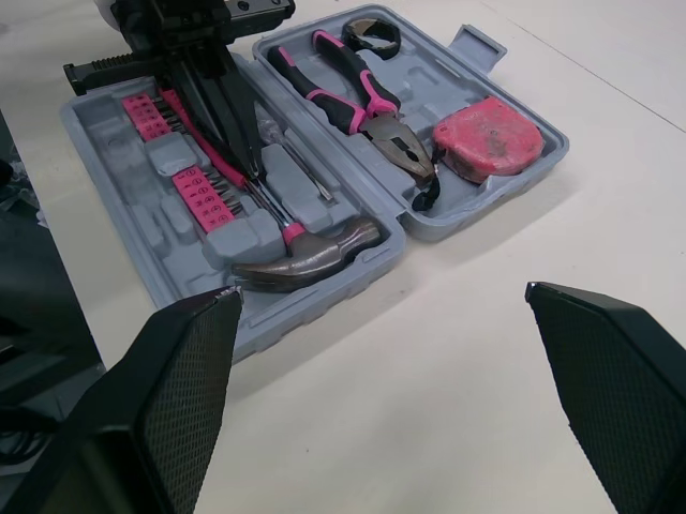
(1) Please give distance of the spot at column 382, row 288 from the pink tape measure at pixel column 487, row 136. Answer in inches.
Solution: 4.6 inches
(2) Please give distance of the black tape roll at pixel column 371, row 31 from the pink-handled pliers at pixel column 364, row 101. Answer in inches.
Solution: 3.8 inches
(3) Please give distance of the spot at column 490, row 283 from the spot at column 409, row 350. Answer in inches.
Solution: 2.3 inches
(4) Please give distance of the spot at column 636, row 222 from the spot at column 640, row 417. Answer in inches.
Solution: 8.9 inches
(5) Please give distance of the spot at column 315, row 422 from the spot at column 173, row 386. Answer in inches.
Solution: 4.9 inches
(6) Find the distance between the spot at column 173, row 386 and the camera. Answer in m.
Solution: 0.064 meters
